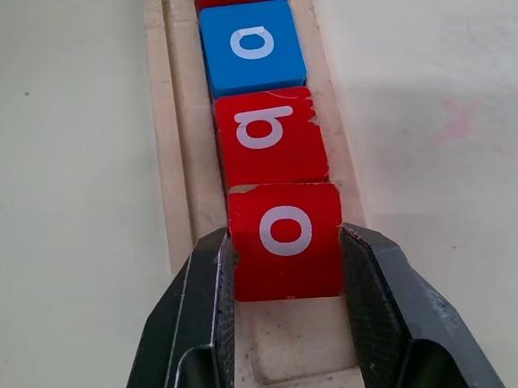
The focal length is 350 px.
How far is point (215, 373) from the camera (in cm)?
6.1
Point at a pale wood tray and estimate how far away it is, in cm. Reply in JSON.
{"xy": [294, 360], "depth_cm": 9.4}
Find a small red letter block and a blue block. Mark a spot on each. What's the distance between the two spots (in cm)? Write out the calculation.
Small red letter block: at (284, 225), depth ≈ 9.4 cm
Blue block: at (252, 51), depth ≈ 11.1 cm
Gap in the image plane ≈ 5.6 cm
Depth gap = 11.1 - 9.4 = 1.7 cm
Straight-line distance = √(gap in the image plane² + depth gap²) = √(5.6² + 1.7²) = 5.9 cm
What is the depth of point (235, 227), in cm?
9.4
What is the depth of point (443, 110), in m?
0.116
